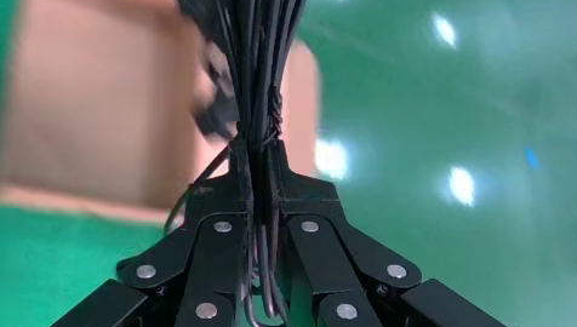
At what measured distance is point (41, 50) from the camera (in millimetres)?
492

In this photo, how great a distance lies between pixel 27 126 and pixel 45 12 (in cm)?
12.0

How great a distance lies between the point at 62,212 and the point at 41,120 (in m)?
0.09

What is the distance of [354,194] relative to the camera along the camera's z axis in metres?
0.81

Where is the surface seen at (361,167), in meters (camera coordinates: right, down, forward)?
(0.109, 0.006, 0.833)

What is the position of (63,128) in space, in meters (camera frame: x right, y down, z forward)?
(-0.220, -0.034, 0.495)

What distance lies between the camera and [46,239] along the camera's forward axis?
1.548ft

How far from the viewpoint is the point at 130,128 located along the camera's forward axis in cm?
54.5

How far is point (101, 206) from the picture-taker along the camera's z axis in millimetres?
493

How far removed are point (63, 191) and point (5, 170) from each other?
5.7 centimetres

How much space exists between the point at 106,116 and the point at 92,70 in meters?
0.05

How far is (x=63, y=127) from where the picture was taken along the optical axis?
19.48 inches

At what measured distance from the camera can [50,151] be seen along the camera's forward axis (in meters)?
0.48

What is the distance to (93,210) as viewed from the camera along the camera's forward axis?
491 mm

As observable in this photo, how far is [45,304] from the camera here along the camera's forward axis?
462mm

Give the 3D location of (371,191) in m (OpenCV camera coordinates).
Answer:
(0.124, 0.043, 0.832)
